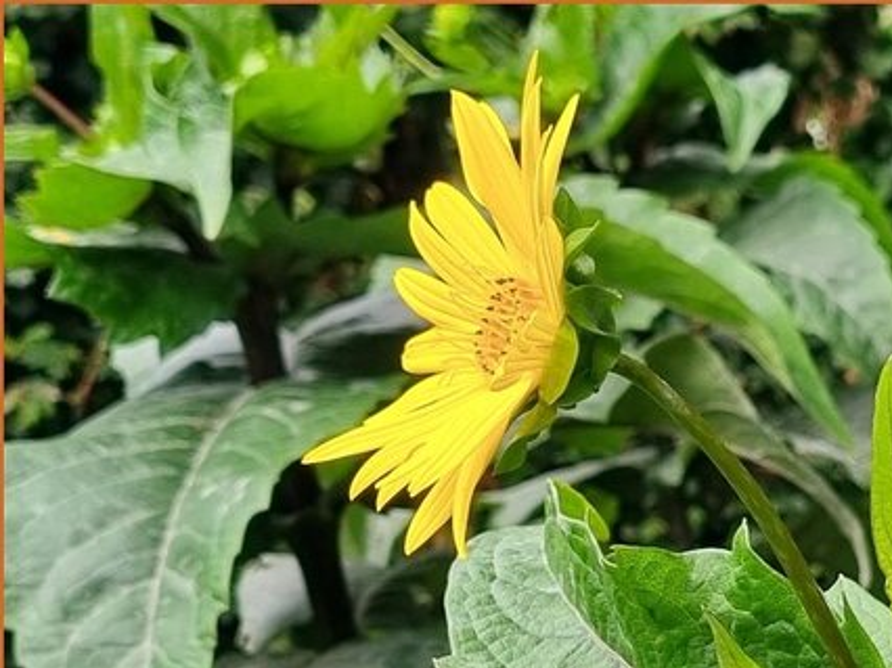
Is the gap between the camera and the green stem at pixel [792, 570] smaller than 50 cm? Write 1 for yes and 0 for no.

1

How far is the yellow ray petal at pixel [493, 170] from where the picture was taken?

Looks like 31.8 cm.

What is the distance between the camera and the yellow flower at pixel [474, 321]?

It's 33.7 cm away.

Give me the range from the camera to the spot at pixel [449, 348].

I'd say 34.3 cm.

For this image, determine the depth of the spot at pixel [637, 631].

Close to 33.6 cm.

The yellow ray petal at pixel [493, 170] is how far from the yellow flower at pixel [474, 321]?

Straight line: 2.7 cm.

